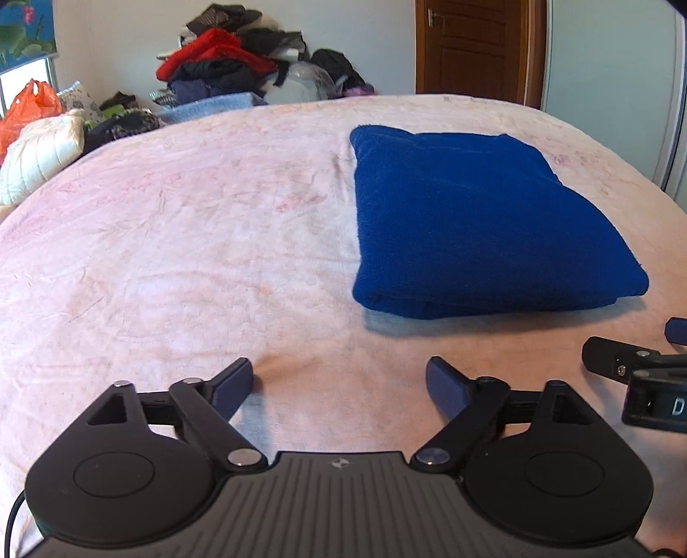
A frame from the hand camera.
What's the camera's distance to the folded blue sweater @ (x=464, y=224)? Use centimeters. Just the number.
18.1

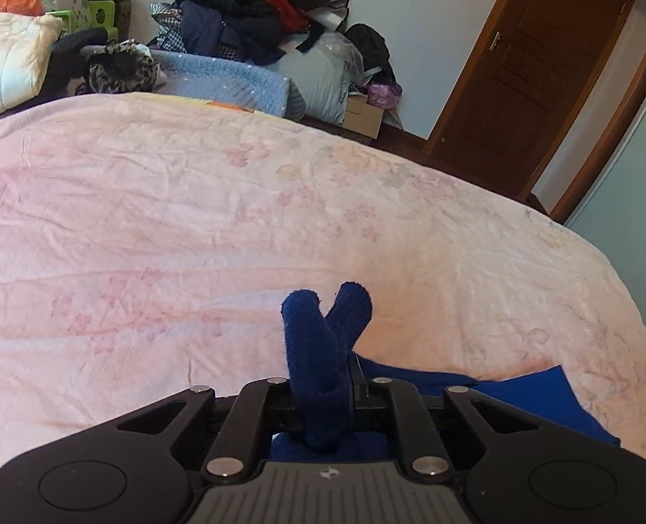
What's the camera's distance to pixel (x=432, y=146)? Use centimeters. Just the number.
218.8

